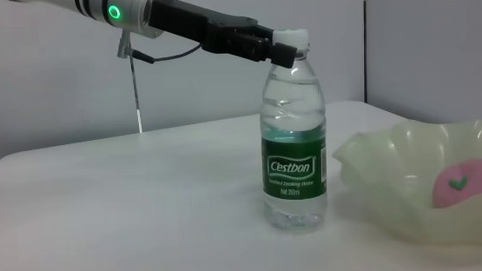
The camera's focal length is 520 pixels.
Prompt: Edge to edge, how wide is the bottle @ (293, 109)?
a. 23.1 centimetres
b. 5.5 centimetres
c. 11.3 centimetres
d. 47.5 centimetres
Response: b.

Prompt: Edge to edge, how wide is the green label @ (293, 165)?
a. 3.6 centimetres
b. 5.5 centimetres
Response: b.

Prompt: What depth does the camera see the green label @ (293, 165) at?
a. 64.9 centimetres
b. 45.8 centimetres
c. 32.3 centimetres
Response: b.

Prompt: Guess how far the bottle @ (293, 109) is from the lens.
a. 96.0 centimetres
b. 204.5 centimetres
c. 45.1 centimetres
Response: c.

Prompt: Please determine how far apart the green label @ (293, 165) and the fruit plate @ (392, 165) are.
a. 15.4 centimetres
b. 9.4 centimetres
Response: a.

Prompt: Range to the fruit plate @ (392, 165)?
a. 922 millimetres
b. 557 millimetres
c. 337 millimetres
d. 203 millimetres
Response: b.

